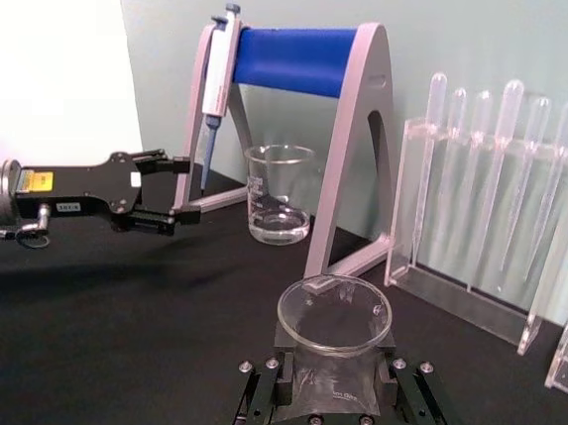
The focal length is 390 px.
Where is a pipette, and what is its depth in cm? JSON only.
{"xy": [439, 80], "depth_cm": 35.4}
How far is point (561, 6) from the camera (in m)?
0.322
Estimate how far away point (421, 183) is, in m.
0.409
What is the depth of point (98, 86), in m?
0.915
